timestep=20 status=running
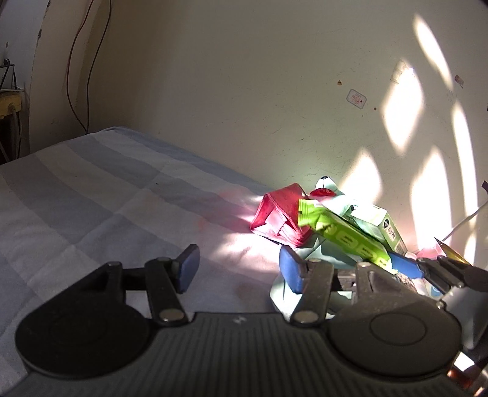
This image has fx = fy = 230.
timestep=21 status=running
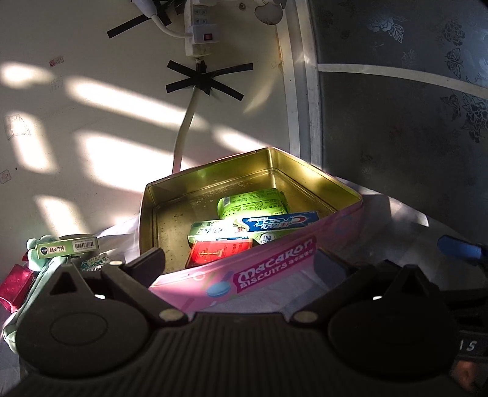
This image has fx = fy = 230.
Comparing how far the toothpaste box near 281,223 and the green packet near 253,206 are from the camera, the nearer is the toothpaste box.
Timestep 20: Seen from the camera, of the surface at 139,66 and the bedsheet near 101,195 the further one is the surface at 139,66.
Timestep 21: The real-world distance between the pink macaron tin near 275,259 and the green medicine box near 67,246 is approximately 346 mm.
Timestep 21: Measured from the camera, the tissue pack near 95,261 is 323 mm away.
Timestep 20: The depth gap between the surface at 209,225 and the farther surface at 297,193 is 49 mm.
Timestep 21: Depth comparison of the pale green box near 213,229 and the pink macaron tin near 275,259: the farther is the pale green box.
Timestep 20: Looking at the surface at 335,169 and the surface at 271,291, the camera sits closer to the surface at 271,291.
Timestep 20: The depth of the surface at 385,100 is 312 mm.
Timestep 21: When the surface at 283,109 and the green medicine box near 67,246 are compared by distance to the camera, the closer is the green medicine box near 67,246.
